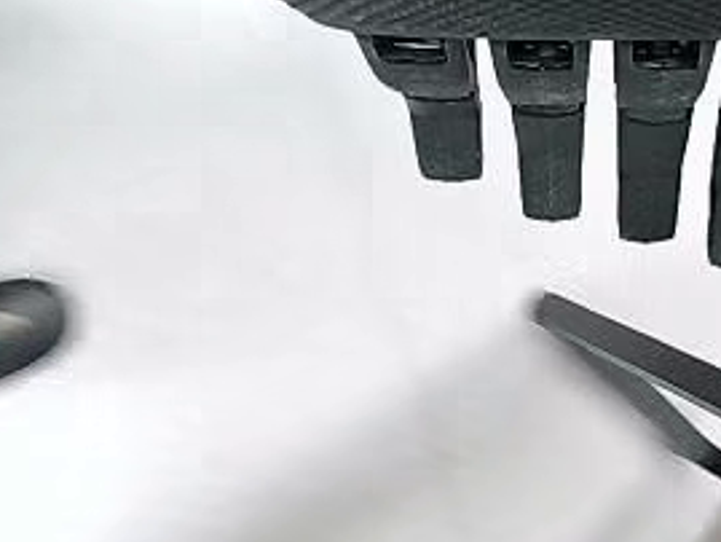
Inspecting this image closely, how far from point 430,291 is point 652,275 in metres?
0.252

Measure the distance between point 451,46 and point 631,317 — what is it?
0.729 meters

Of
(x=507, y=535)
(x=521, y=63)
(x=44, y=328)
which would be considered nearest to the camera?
(x=521, y=63)

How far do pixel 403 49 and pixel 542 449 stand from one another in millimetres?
721

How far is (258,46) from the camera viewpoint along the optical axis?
0.629 meters

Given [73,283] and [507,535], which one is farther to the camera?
[507,535]

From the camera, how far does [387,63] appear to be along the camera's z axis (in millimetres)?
127

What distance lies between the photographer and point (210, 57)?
62.2cm

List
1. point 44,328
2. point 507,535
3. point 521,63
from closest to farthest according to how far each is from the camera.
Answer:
point 521,63 → point 44,328 → point 507,535

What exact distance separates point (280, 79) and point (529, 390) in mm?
360

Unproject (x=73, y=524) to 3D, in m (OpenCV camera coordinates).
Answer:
(-0.197, 0.183, 0.661)

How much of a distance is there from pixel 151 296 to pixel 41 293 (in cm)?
6.6

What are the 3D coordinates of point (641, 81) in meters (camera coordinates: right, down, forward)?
(0.044, -0.030, 0.123)

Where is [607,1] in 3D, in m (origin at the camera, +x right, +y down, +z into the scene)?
(0.025, -0.028, 0.080)

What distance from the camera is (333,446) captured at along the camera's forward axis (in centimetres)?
71.1

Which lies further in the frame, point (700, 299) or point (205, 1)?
point (700, 299)

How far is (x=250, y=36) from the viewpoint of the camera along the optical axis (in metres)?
0.626

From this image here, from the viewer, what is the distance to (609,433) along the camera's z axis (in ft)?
2.691

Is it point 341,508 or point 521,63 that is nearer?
point 521,63

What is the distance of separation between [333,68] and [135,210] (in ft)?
0.571

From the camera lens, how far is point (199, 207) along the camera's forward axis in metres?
0.642

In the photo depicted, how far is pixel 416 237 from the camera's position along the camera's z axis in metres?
0.698

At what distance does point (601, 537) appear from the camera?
847 mm
